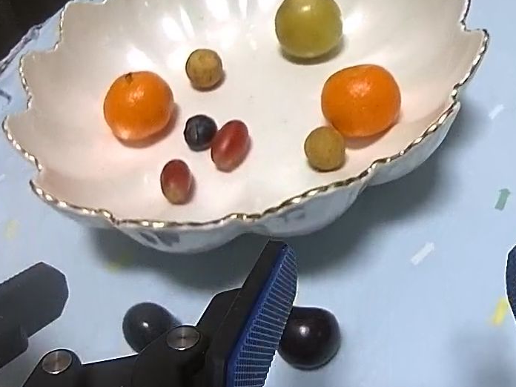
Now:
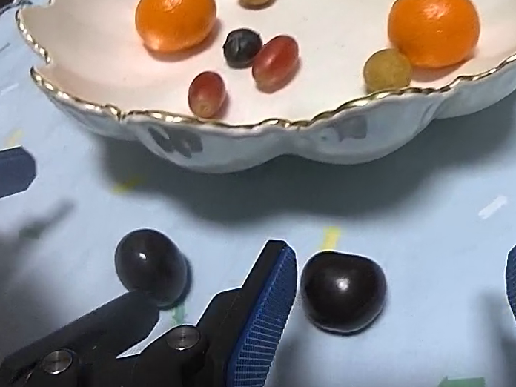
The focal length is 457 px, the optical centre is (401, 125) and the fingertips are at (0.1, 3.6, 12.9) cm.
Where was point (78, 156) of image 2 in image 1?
[73, 241]
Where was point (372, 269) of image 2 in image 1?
[326, 317]
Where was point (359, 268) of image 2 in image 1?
[315, 317]
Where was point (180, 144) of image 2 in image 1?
[163, 238]
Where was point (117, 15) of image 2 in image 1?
[87, 107]
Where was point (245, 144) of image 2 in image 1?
[214, 234]
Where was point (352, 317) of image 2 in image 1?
[314, 356]
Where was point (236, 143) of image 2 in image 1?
[207, 234]
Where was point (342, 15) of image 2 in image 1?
[283, 91]
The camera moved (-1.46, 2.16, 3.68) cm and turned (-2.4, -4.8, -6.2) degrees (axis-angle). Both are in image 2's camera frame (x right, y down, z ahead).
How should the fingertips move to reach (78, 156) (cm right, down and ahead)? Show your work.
Match in image 1: (73, 241)
Lens distortion: too large to triangulate
Depth by eye ≈ 18.2 cm
Right of the camera ≈ -15.7 cm
Down from the camera ≈ 1.5 cm
Offset = (right, down, depth) − fingertips = (-15.7, 1.5, 18.2) − (0.1, 3.6, 12.9) = (-15.8, -2.1, 5.3) cm
Would closing now pinch that exact spot? no
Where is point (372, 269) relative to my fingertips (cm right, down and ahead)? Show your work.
Match in image 1: (326, 317)
Lens distortion: too large to triangulate
Depth by eye ≈ 13.8 cm
Right of the camera ≈ -0.9 cm
Down from the camera ≈ 4.5 cm
Offset = (right, down, depth) − fingertips = (-0.9, 4.5, 13.8) − (0.1, 3.6, 12.9) = (-1.0, 0.9, 0.9) cm
Would closing now pinch that exact spot? maybe
